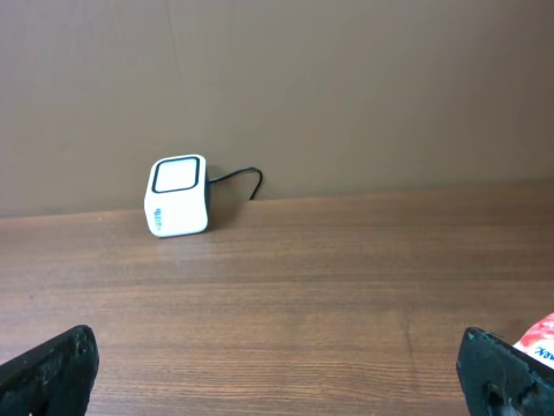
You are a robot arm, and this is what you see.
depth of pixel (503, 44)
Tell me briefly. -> From where the picture was taken, pixel (503, 44) is about 52.7 centimeters away.
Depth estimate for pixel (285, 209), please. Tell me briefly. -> Pixel (285, 209) appears at a camera distance of 59.8 centimeters.
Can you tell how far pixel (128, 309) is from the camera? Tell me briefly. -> Seen from the camera, pixel (128, 309) lies at a depth of 41.9 centimeters.
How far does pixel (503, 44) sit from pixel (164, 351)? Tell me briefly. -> As the crow flies, pixel (164, 351) to pixel (503, 44) is 59.3 centimeters.
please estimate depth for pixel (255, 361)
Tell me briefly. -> Relative to the camera, pixel (255, 361) sits at a depth of 33.1 centimeters.
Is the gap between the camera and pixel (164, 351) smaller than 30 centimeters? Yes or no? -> No.
